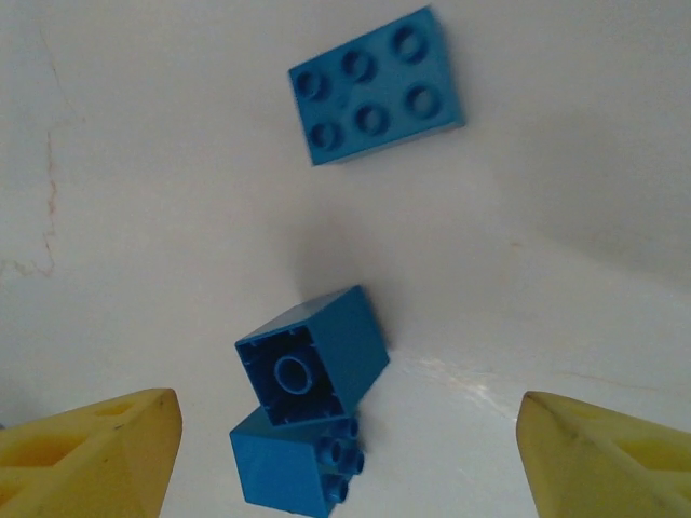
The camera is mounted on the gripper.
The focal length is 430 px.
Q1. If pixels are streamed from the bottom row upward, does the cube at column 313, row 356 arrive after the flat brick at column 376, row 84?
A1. no

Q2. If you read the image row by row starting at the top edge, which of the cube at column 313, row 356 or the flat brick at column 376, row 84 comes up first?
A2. the flat brick

